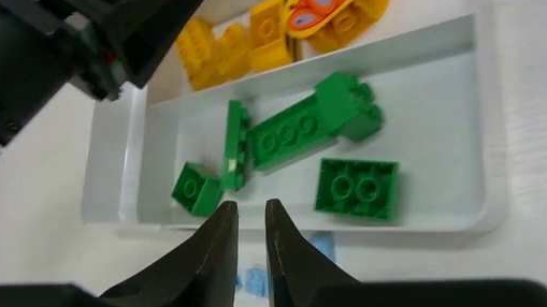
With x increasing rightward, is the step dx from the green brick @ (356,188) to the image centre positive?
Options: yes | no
no
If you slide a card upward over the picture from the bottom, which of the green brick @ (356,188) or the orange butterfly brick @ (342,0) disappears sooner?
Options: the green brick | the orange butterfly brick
the green brick
